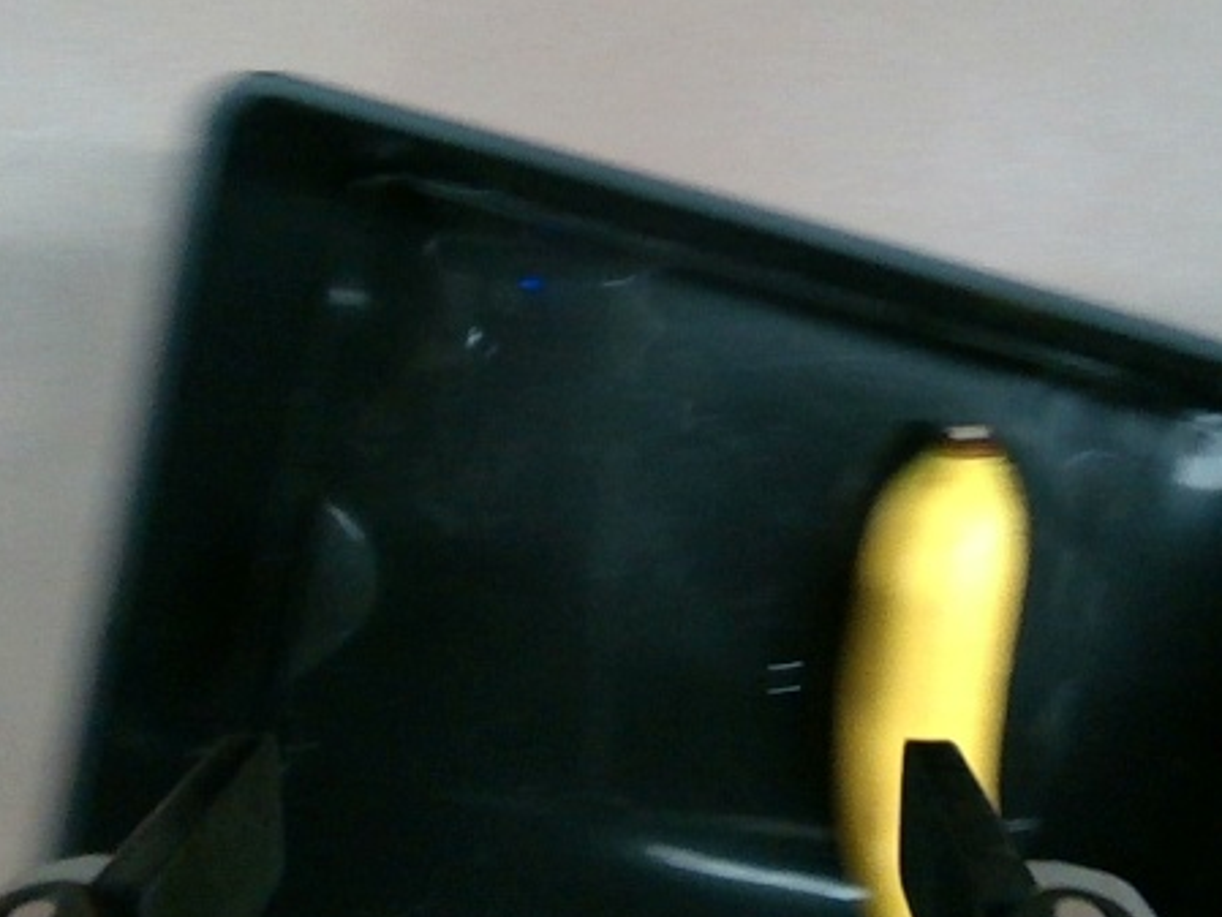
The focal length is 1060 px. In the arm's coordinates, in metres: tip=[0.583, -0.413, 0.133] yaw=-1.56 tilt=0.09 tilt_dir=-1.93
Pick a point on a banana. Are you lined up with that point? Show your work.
Banana: at (929, 646)
Spot straight below the gripper: (578, 559)
Error right in the picture ≈ 0.089 m
Error up in the picture ≈ -0.017 m
Picture right, in the arm's axes = (cos(yaw), sin(yaw)) = (cos(-1.56), sin(-1.56)) = (0.011, -1.000)
Picture up, in the arm's axes = (-sin(yaw), cos(yaw)) = (1.000, 0.011)
Move = error right × picture right + error up × picture up = 0.089 × (0.011, -1.000) + (-0.017) × (1.000, 0.011) = (-0.016, -0.089) m
Goal = tip + move = (0.583, -0.413) + (-0.016, -0.089) = (0.567, -0.502) m
Distance to move = √((-0.016)² + (-0.089)²) = 0.090 m
Lined up (within 0.02 m)? 0.090 ≥ 0.02, so no
